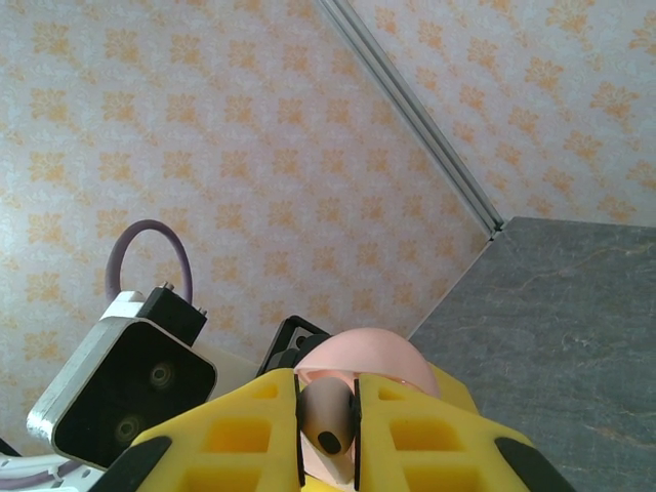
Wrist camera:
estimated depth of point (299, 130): 74cm
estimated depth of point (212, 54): 68cm
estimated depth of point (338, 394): 8cm
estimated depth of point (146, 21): 64cm
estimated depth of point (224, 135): 70cm
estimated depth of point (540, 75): 54cm
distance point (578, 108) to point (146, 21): 66cm
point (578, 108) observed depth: 54cm
